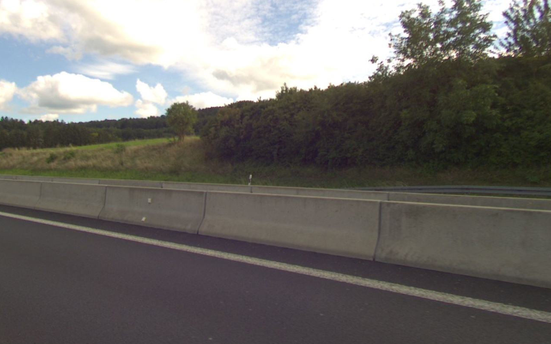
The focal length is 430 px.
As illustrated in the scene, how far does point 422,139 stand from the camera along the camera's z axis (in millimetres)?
25538

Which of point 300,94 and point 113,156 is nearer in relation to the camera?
point 300,94

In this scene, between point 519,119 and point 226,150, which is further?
point 226,150

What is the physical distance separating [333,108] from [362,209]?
23.3 meters

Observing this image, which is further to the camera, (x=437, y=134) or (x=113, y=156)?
(x=113, y=156)

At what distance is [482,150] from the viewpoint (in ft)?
80.6

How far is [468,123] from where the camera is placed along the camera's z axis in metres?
24.5

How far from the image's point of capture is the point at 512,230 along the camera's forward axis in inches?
214

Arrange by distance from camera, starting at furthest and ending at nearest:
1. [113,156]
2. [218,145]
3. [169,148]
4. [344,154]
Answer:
[113,156] → [169,148] → [218,145] → [344,154]

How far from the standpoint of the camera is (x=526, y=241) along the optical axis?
17.5 feet

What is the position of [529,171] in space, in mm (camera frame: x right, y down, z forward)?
(12539, -47, 22716)

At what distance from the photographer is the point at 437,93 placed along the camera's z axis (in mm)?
23672

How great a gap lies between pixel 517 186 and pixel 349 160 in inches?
474

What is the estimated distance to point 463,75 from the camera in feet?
78.3

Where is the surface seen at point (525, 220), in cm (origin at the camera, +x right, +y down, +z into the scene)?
(288, 53, 533)

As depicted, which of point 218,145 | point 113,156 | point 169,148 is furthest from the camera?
point 113,156

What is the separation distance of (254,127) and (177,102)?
45.1ft

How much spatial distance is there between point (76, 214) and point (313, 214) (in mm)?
6925

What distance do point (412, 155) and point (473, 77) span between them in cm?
527

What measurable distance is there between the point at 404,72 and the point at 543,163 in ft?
30.0

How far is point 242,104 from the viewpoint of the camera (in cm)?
3760

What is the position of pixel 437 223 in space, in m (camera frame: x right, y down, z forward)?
(2.10, 0.65, 5.90)

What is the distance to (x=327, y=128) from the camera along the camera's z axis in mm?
30169
